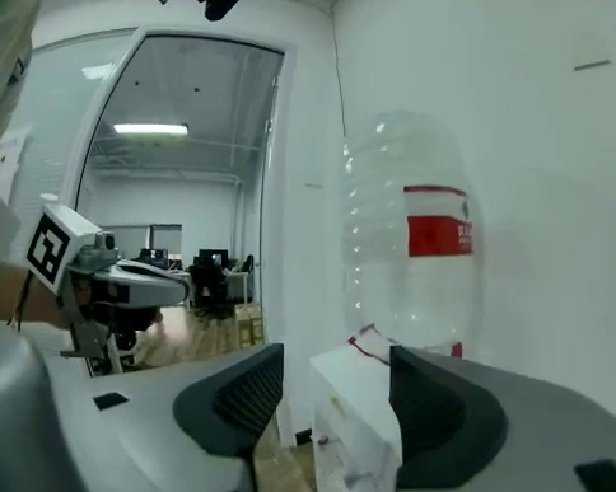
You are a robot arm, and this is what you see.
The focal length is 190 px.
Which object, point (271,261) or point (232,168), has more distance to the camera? point (232,168)
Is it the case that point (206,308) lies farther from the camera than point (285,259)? yes
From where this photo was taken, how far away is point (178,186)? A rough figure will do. 3.9 m
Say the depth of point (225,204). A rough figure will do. 4.2 m
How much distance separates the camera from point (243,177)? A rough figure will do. 4.2 m
